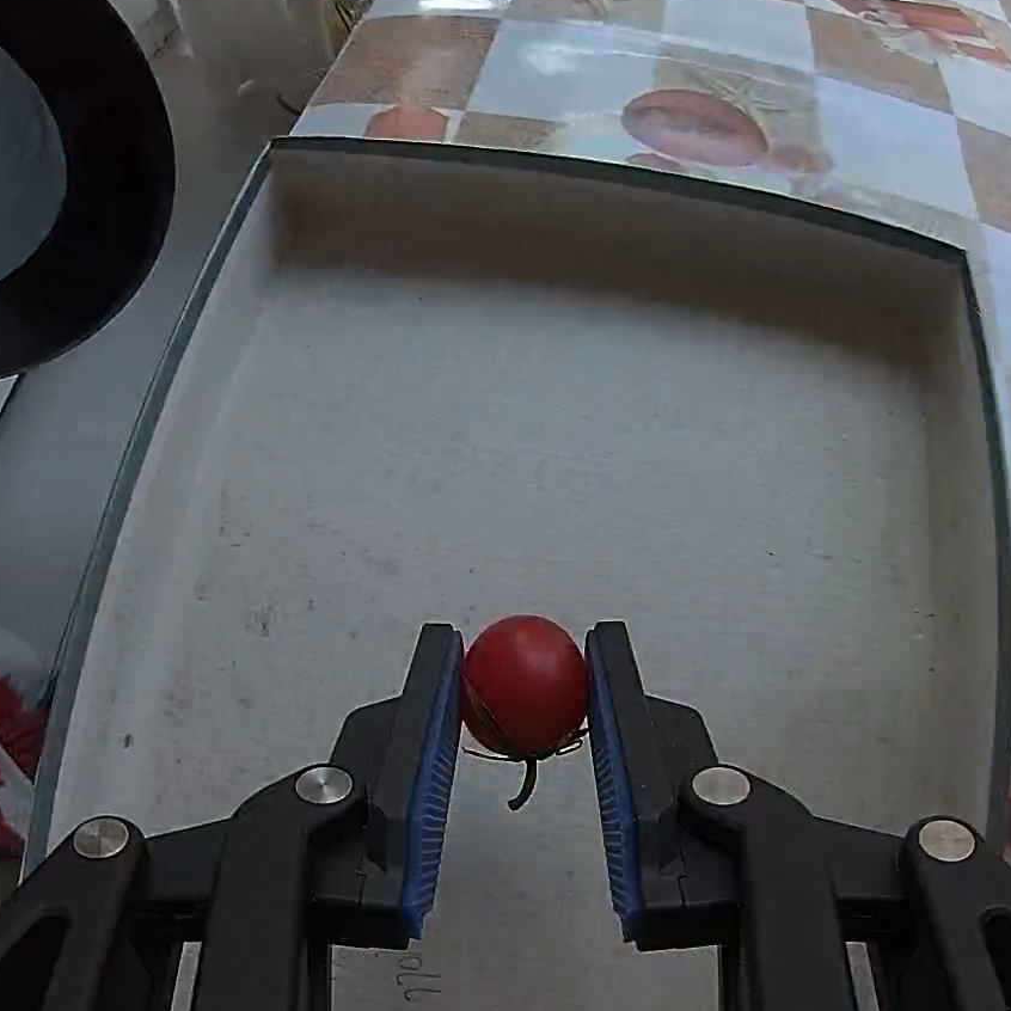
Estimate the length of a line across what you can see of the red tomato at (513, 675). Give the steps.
Real size ≈ 2.3 cm
Edges: (486, 628), (559, 753)
Size in pixels = √((559 - 486)² + (753 - 628)²) = 145 px
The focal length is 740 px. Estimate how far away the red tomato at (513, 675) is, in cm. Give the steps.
Depth = focal length × real size / size in pixels = 740 × 2.3 / 145 = 11.7 cm
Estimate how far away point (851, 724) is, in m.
0.163
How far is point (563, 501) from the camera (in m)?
0.185
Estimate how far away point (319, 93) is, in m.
0.255
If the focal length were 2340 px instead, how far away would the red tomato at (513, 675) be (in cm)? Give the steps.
Depth = focal length × real size / size in pixels = 2340 × 2.3 / 145 = 37.1 cm
